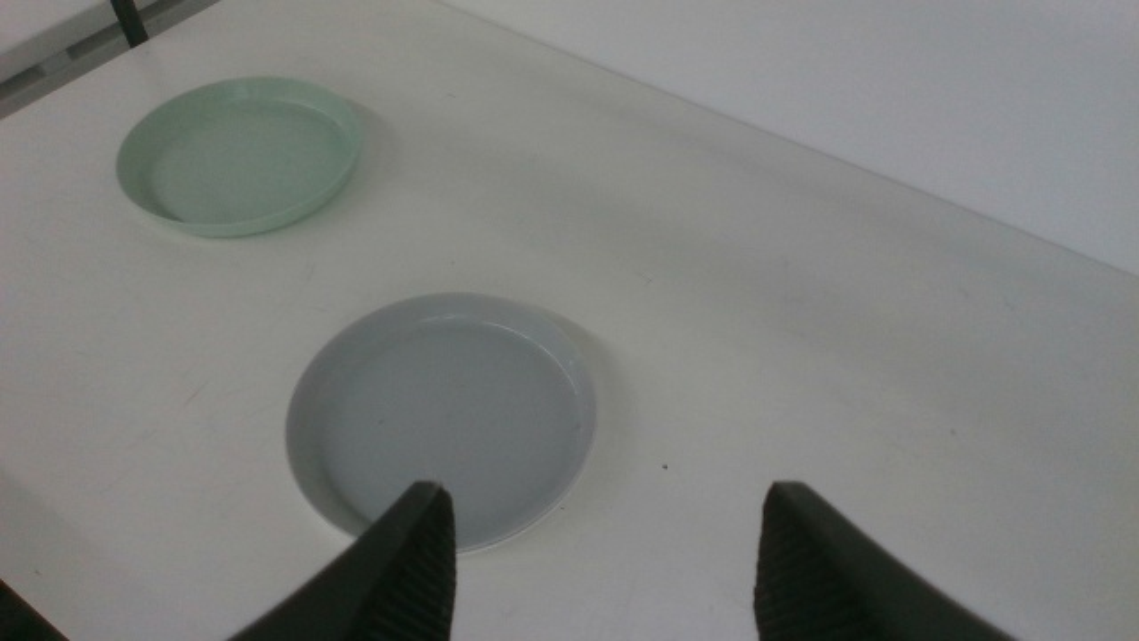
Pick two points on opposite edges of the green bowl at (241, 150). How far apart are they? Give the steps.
Real size ≈ 18.6 cm
Edge pixels: (119, 181), (360, 133)
Apparent size = √((360 - 119)² + (181 - 133)²) = 246 px
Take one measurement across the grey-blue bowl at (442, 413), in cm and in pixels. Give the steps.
Real size ≈ 18.6 cm
Edge pixels: (293, 397), (592, 440)
Apparent size = √((592 - 293)² + (440 - 397)²) = 302 px
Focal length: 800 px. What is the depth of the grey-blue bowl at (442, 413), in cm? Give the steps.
Depth = focal length · real size / apparent size = 800 · 18.6 / 302 = 49.3 cm
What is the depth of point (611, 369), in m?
0.534
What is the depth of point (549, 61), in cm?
74.2
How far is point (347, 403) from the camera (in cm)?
50.9
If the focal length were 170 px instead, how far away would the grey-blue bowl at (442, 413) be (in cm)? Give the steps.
Depth = focal length · real size / apparent size = 170 · 18.6 / 302 = 10.5 cm
